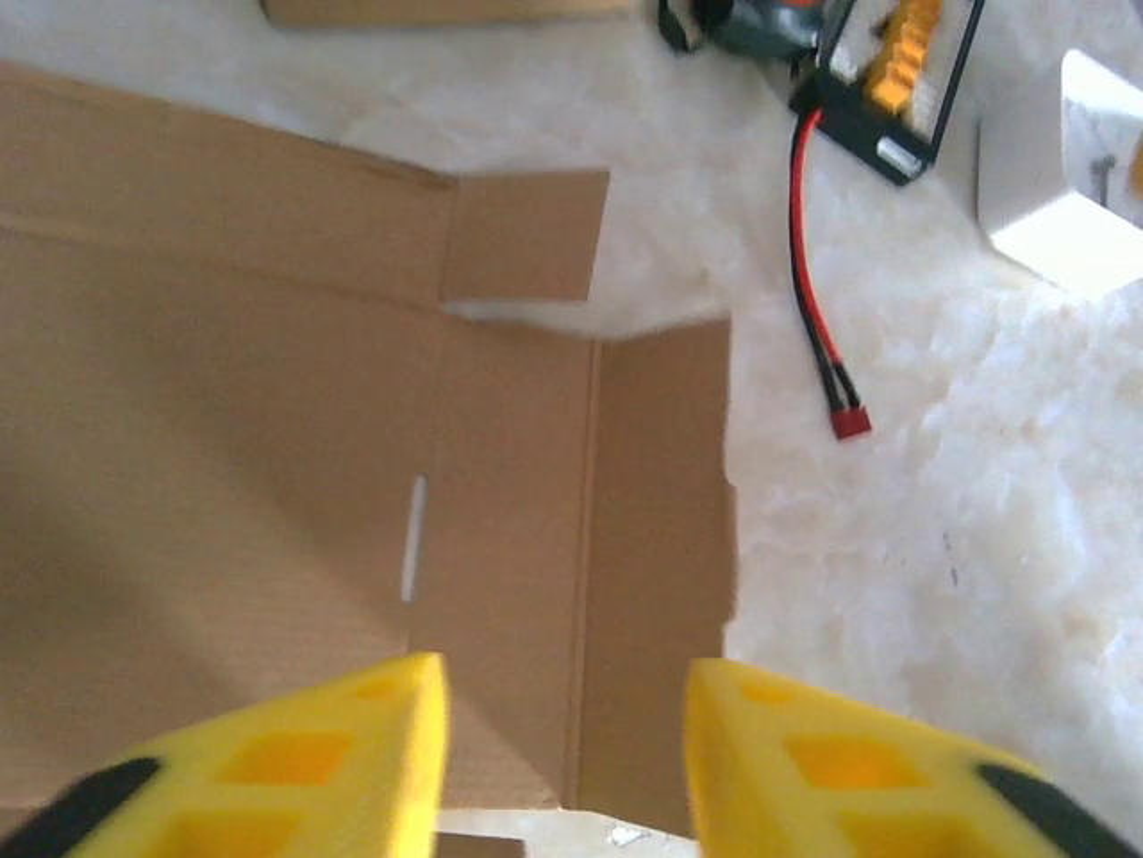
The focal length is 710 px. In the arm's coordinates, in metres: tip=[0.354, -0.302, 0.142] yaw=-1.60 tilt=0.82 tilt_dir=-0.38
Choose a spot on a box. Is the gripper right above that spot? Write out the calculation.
Box: at (1058, 210)
Spot straight below the gripper: (413, 670)
Error right in the image ≈ 0.257 m
Error up in the image ≈ 0.191 m
Image right, in the arm's axes = (cos(yaw), sin(yaw)) = (cos(-1.60), sin(-1.60)) = (-0.029, -1.000)
Image up, in the arm's axes = (-sin(yaw), cos(yaw)) = (1.000, -0.029)
Move = error right * image right + error up * image up = 0.257 * (-0.029, -1.000) + 0.191 * (1.000, -0.029) = (0.184, -0.263) m
Target = tip + move = (0.354, -0.302) + (0.184, -0.263) = (0.538, -0.565) m
Distance to move = sqrt(0.184^2 + (-0.263)^2) = 0.321 m
Lined up (within 0.02 m)? 0.321 >= 0.02, so no
